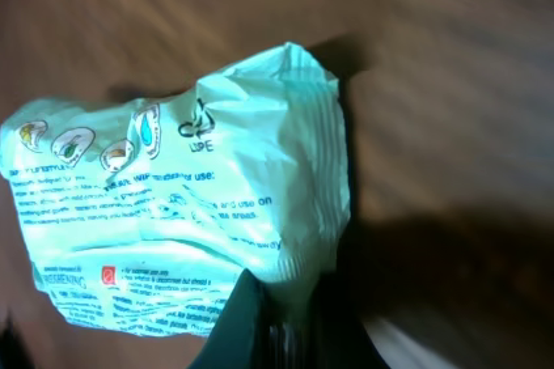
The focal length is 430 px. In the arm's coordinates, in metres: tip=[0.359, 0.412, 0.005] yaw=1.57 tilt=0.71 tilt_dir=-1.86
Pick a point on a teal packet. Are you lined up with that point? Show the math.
Teal packet: at (180, 190)
Going straight down, the gripper lands at: (325, 275)
Error right in the picture ≈ -0.017 m
Error up in the picture ≈ 0.025 m
Picture right, in the arm's axes = (cos(yaw), sin(yaw)) = (cos(1.57), sin(1.57)) = (0.001, 1.000)
Picture up, in the arm's axes = (-sin(yaw), cos(yaw)) = (-1.000, 0.001)
Move = error right × picture right + error up × picture up = -0.017 × (0.001, 1.000) + 0.025 × (-1.000, 0.001) = (-0.025, -0.017) m
Target = tip + move = (0.359, 0.412) + (-0.025, -0.017) = (0.334, 0.395) m
Length of the move = √((-0.025)² + (-0.017)²) = 0.030 m
Lined up (within 0.02 m)? 0.030 ≥ 0.02, so no
